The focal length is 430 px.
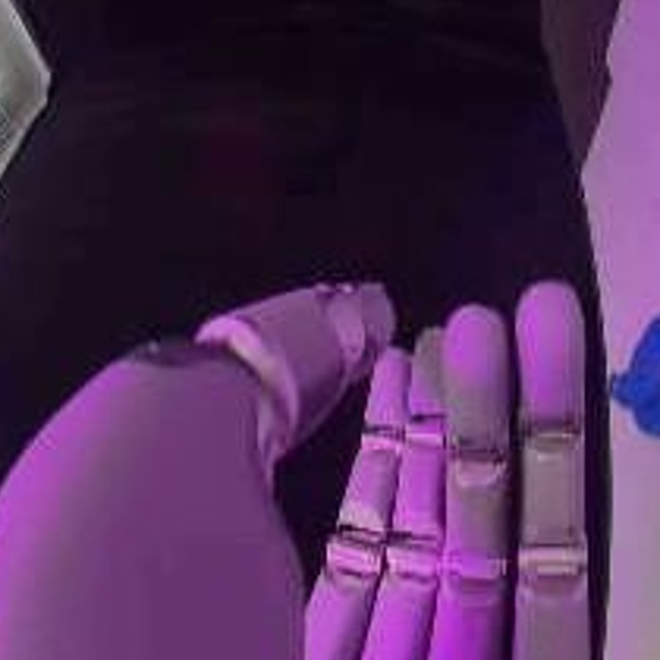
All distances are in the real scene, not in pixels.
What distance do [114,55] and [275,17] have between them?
62.8 centimetres

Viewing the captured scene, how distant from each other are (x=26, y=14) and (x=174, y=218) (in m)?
1.33

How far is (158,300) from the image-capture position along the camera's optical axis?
0.87m

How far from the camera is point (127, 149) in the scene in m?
1.11

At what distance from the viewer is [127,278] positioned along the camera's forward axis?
908 millimetres

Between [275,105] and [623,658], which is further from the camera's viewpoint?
[275,105]

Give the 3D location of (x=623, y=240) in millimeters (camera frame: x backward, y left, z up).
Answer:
(-323, -248, 71)

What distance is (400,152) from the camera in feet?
3.08

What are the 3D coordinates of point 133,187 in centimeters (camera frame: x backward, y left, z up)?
(-103.6, 49.7, 31.9)

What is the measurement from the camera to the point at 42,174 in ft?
3.86

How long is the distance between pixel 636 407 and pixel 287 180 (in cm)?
81.8

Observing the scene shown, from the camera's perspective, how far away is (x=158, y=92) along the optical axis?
47.19 inches

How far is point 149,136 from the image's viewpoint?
1.11 metres

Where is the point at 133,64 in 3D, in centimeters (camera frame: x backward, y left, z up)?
(-131.9, 64.2, 77.5)

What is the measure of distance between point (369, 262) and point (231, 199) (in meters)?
0.34

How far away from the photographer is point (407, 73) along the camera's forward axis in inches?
41.46

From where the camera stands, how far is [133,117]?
1.17 meters

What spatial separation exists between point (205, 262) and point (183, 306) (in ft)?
0.30

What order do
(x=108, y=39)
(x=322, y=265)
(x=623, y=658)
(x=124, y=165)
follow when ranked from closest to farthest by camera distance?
(x=623, y=658)
(x=322, y=265)
(x=124, y=165)
(x=108, y=39)

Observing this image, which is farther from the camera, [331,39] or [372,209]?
[331,39]

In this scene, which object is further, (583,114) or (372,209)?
(372,209)

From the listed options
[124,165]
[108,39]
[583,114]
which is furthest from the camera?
[108,39]

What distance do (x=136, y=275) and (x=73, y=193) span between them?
416 mm
